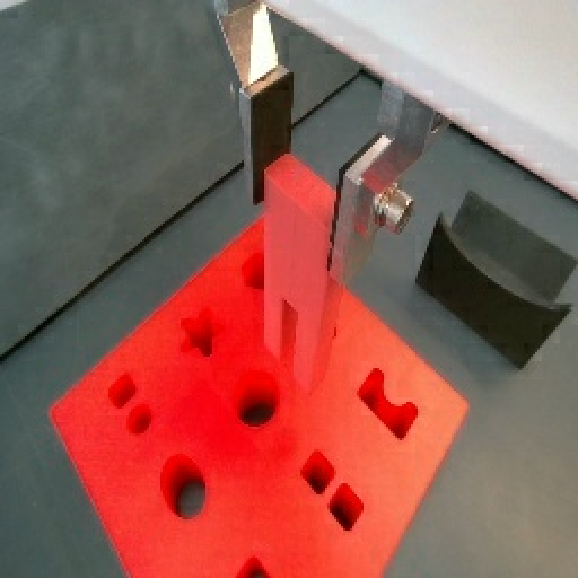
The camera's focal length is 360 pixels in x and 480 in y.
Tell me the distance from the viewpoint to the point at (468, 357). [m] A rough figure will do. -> ~0.35 m
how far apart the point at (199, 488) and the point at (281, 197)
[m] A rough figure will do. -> ~0.21 m
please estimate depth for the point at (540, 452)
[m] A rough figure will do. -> ~0.30 m
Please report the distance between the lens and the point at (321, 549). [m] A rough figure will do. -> ~0.23 m
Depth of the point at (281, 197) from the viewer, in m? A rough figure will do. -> ~0.14 m
